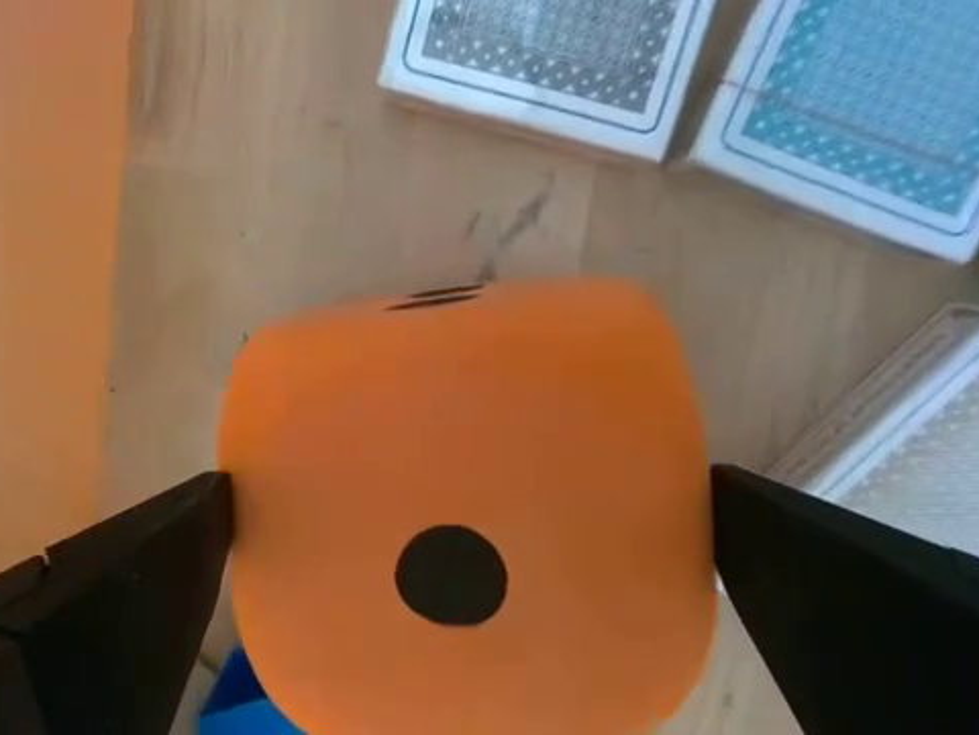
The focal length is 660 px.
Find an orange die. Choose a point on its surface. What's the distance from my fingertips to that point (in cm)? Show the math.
Where the fingertips would meet: pixel (462, 489), depth ≈ 11.0 cm
Orange die: pixel (455, 409), depth ≈ 9.9 cm
Forward = object depth - fingertip depth = 9.9 - 11.0 = -1.1 cm
Right of the fingertips ≈ -0.2 cm
Down from the fingertips ≈ -1.4 cm
Distance = sqrt(forward^2 + right^2 + down^2) = sqrt((-1.1)^2 + (-0.2)^2 + (-1.4)^2) = 1.8 cm
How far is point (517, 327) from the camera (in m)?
0.101
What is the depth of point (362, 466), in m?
0.101
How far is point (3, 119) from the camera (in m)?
0.173
